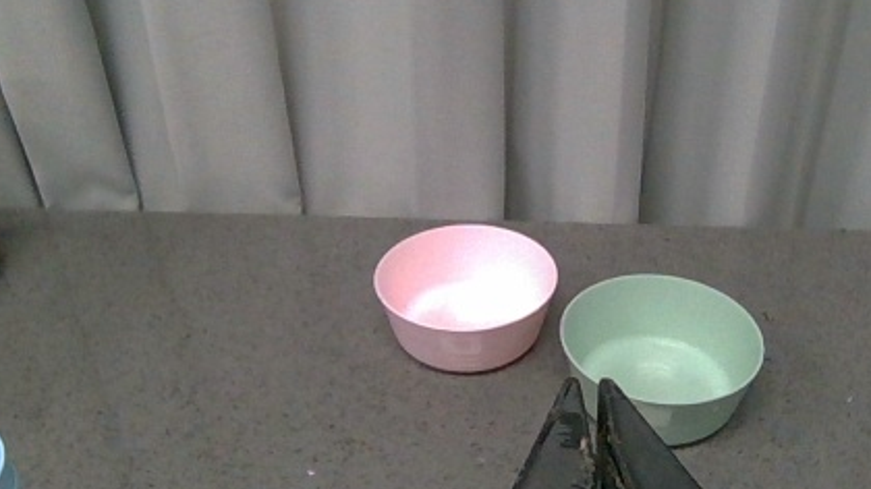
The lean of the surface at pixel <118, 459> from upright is 90 degrees.
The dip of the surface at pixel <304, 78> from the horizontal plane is 89 degrees.
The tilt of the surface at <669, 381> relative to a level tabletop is 4 degrees.
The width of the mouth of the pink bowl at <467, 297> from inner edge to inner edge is 4 inches.
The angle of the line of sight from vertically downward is 58 degrees.
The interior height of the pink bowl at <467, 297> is 2 inches.
